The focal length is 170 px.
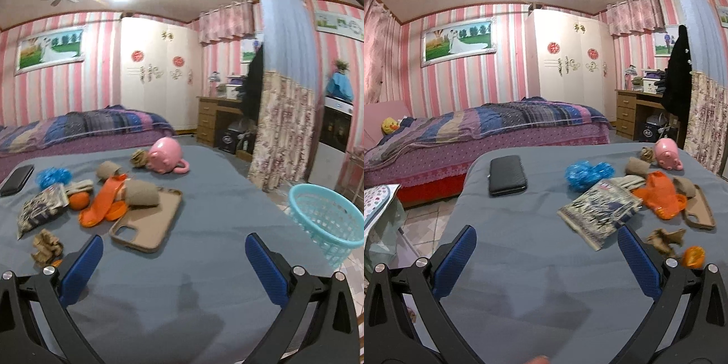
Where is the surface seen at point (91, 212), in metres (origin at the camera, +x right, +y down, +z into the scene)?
(-0.152, 0.052, 0.258)

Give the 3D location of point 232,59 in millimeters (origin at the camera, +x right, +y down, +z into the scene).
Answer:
(861, -2026, 2252)

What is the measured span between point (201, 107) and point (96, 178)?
7.881ft

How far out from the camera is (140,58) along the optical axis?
2139mm

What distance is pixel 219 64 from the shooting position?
249.6 cm

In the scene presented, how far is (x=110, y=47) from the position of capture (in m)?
2.202

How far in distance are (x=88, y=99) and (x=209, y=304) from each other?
325.8cm

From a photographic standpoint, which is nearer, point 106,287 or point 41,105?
point 106,287

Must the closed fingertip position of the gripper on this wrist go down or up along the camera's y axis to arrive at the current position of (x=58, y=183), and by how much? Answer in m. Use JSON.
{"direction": "up", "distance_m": 0.035}

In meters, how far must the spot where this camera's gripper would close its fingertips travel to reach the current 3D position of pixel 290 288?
0.092

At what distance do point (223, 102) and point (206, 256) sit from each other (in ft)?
7.544

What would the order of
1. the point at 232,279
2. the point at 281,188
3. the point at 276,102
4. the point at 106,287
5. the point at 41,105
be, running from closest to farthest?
the point at 106,287 < the point at 232,279 < the point at 276,102 < the point at 281,188 < the point at 41,105

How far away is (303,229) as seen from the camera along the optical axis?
0.255 m

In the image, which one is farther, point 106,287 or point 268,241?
point 268,241

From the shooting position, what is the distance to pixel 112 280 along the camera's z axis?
162mm

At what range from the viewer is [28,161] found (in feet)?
1.400

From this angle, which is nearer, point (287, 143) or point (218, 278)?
point (218, 278)

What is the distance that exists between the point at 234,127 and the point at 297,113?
3.919ft

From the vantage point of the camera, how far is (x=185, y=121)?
307.2 centimetres

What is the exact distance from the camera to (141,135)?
4.176 feet

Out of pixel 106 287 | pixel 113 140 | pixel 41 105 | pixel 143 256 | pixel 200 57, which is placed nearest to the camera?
pixel 106 287

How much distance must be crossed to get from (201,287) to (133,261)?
8.8cm

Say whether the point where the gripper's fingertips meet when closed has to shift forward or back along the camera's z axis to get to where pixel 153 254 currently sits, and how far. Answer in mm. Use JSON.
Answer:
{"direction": "forward", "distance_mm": 75}

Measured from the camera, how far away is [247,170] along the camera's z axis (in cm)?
176.1

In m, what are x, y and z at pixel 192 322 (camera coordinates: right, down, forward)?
(0.013, 0.137, 0.127)

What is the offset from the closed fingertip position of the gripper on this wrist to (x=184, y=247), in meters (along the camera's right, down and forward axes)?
(0.010, 0.049, 0.089)

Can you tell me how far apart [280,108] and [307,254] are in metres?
1.115
